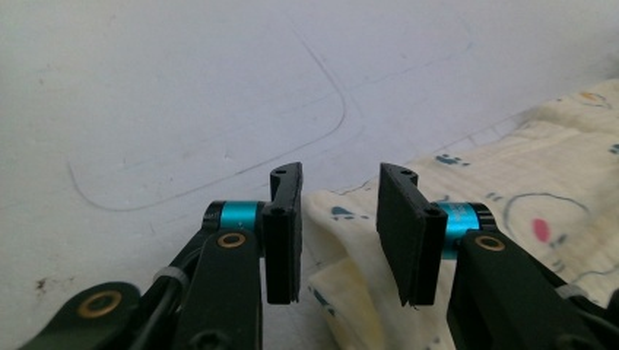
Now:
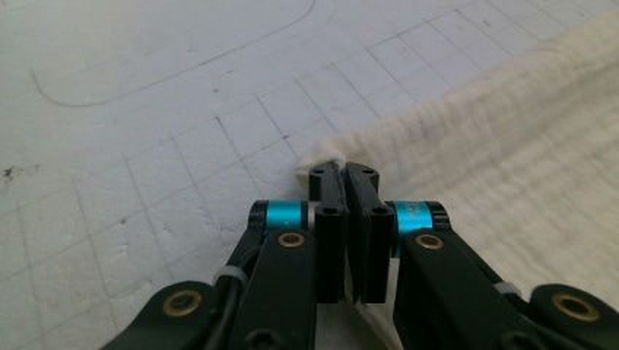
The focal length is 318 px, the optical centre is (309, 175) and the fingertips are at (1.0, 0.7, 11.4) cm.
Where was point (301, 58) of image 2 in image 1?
[332, 176]
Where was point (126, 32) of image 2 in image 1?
[164, 129]
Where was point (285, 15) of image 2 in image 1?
[317, 126]
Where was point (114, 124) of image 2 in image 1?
[152, 235]
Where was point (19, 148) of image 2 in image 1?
[54, 255]
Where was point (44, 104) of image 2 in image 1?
[81, 205]
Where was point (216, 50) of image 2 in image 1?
[252, 158]
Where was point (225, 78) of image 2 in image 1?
[260, 191]
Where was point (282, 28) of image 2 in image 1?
[314, 140]
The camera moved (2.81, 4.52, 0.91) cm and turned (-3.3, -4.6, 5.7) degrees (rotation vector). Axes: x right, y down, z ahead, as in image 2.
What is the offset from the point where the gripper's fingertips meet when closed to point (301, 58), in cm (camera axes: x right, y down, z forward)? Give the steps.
Match in image 1: (332, 176)
Lens distortion: small
Corrected for the turn = (332, 176) rotated by (3.3, 4.6, -5.7) degrees = (357, 154)
Shift in y = 154 - 58 = 96 px
Pixels from centre = 154 - 175 = -21 px
Depth = (focal length * move down - pixels from centre * move ahead) / shift = (318 * 4.52 - (-21) * 0.91) / 96 = (1437.36 - (-19.11)) / 96 = 1456.47 / 96 = 15.2 cm
Right of the camera = (x - centre x) * depth / focal length = (301 - 309) * 15.2 / 318 = -0.4 cm
Down from the camera = (y - centre y) * depth / focal length = (58 - 175) * 15.2 / 318 = -5.6 cm
Offset = (right, down, depth) - fingertips = (-0.4, -5.6, 15.2) - (1.0, 0.7, 11.4) = (-1.4, -6.3, 3.8) cm
Between the fingers? no
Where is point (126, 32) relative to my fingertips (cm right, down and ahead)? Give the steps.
Match in image 1: (164, 129)
Lens distortion: small
Corrected for the turn = (164, 129) rotated by (3.3, 4.6, -5.7) degrees = (188, 125)
Shift in y = 125 - 32 = 93 px
Pixels from centre = 125 - 175 = -50 px
Depth = (focal length * move down - pixels from centre * move ahead) / shift = (318 * 4.52 - (-50) * 0.91) / 93 = (1437.36 - (-45.5)) / 93 = 1482.86 / 93 = 15.9 cm
Right of the camera = (x - centre x) * depth / focal length = (126 - 309) * 15.9 / 318 = -9.2 cm
Down from the camera = (y - centre y) * depth / focal length = (32 - 175) * 15.9 / 318 = -7.2 cm
Offset = (right, down, depth) - fingertips = (-9.2, -7.2, 15.9) - (1.0, 0.7, 11.4) = (-10.2, -7.9, 4.5) cm
Between the fingers? no
